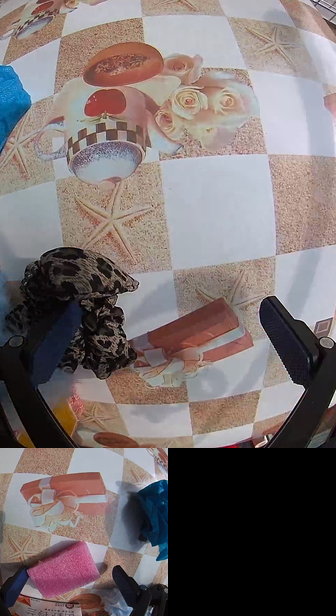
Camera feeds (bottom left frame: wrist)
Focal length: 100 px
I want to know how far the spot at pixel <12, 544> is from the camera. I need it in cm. 9.4 cm.
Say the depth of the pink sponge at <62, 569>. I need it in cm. 9.0 cm.
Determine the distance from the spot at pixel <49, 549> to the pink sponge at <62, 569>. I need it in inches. 1.1 in.
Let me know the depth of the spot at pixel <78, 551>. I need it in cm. 9.1 cm.
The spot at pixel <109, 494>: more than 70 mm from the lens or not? Yep.
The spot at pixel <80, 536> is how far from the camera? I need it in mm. 107 mm.
